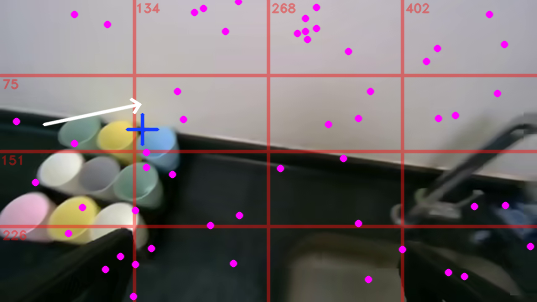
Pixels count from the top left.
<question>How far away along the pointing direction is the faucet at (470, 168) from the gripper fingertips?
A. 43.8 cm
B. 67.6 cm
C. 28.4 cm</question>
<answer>C</answer>
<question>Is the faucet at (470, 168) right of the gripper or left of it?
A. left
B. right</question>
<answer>B</answer>
